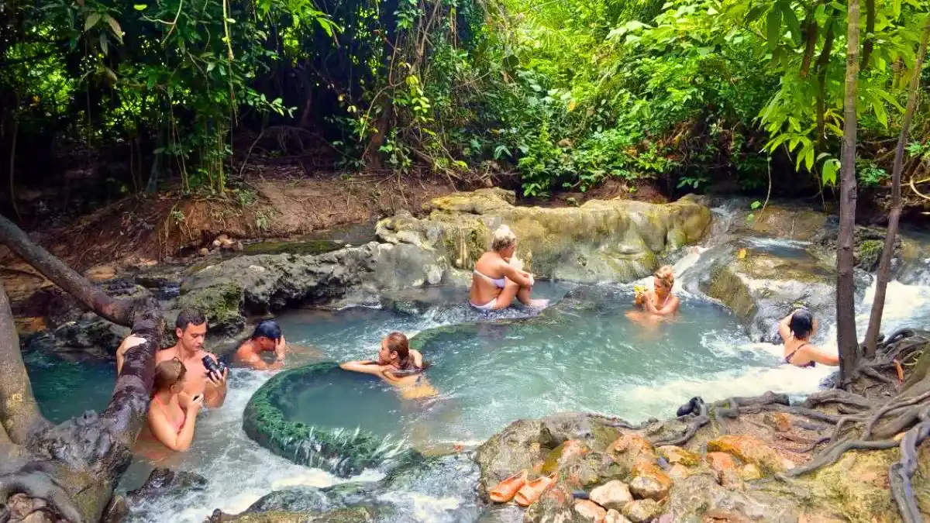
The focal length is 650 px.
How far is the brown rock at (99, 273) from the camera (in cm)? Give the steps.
Opposite edges: (84, 274), (116, 270)
Physical span ≈ 37.5 cm
Apparent span = √((116 - 84)² + (274 - 270)²) = 32 px
Distance from the camera = focal length × physical span / apparent span = 650 × 37.5 / 32 = 761.7 cm
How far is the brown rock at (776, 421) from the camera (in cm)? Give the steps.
Opposite edges: (763, 419), (792, 423)
Physical span ≈ 18.0 cm
Apparent span = √((792 - 763)² + (423 - 419)²) = 29 px
Distance from the camera = focal length × physical span / apparent span = 650 × 18.0 / 29 = 403.4 cm
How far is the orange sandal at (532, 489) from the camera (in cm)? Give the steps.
Opposite edges: (553, 474), (523, 506)
Physical span ≈ 22.3 cm
Apparent span = √((553 - 523)² + (506 - 474)²) = 44 px
Distance from the camera = focal length × physical span / apparent span = 650 × 22.3 / 44 = 329.4 cm
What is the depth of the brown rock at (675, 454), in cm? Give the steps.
Opposite edges: (656, 451), (701, 458)
Physical span ≈ 23.0 cm
Apparent span = √((701 - 656)² + (458 - 451)²) = 46 px
Distance from the camera = focal length × physical span / apparent span = 650 × 23.0 / 46 = 325.0 cm
